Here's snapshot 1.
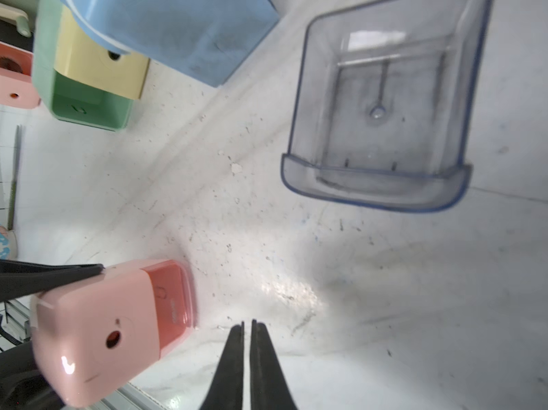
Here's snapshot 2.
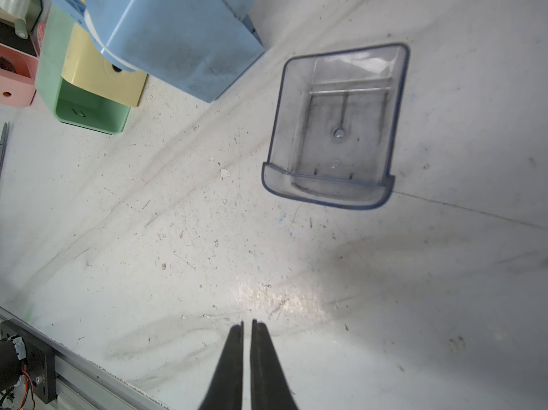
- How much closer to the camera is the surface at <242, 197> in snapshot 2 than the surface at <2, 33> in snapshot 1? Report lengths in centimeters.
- 8.4 centimetres
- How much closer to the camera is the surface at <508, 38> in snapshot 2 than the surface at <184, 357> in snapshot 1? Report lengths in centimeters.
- 7.3 centimetres
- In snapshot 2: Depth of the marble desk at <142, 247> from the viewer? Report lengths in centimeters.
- 19.8 centimetres
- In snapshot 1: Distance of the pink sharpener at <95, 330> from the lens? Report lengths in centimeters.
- 10.9 centimetres
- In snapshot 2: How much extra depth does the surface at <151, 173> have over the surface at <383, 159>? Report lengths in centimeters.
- 7.1 centimetres
